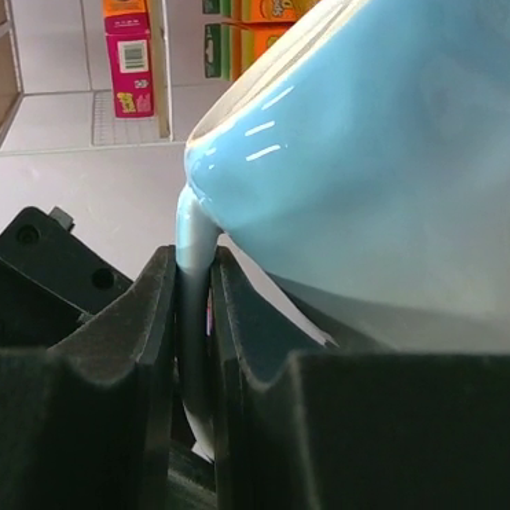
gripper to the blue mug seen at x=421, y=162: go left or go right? right
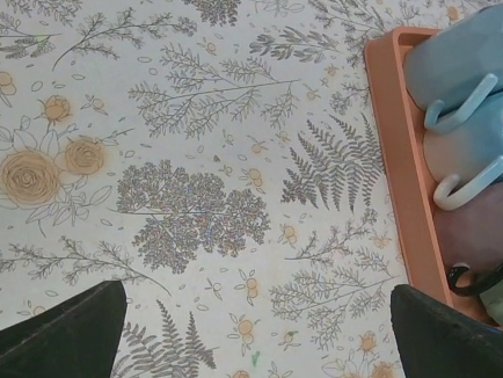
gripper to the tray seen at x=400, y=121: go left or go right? right
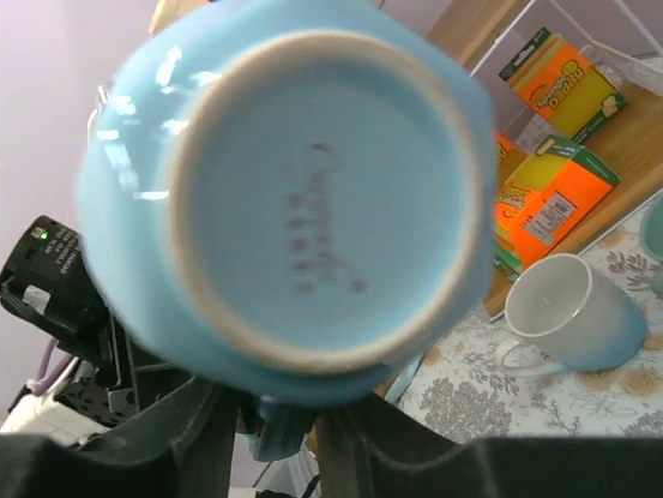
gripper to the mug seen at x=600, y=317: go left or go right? right
